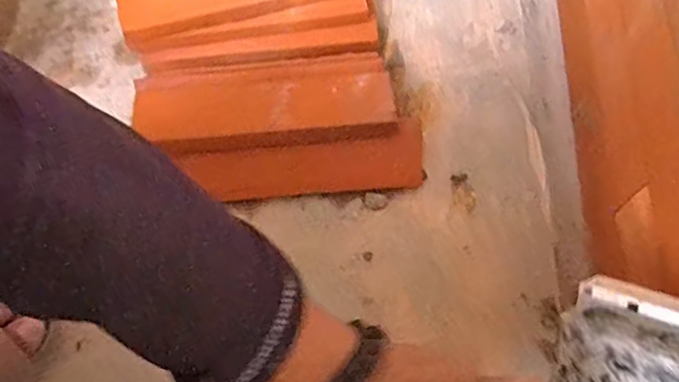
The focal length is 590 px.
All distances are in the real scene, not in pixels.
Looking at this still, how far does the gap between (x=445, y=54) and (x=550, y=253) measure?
227mm

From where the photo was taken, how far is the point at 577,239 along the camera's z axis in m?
0.526

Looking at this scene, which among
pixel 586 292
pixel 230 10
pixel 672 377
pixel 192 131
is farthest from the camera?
pixel 230 10

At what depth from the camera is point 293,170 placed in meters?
0.532

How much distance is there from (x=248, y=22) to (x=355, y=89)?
12.8cm

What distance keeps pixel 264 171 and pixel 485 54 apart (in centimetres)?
26.0

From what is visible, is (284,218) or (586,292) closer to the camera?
(586,292)

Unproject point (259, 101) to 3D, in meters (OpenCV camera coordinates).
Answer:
(-0.070, -0.078, 0.521)

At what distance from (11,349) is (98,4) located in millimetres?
366

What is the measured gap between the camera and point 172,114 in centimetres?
51.2

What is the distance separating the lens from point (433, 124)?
577 mm

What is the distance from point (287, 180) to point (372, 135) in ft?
0.288

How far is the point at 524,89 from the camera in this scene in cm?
59.2

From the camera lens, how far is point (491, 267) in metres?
0.523

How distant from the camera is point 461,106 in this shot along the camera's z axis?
0.585 m

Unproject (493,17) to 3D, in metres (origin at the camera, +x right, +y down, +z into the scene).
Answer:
(0.162, -0.182, 0.623)

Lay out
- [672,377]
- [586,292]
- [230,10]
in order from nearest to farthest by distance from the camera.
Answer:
[672,377] < [586,292] < [230,10]

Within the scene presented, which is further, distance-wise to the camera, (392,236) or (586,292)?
(392,236)

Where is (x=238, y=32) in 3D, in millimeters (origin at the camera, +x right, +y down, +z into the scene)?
(-97, -152, 570)

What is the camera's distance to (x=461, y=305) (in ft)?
1.669

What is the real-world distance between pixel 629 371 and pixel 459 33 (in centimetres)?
41.2

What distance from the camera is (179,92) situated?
530mm

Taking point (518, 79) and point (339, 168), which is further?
point (518, 79)
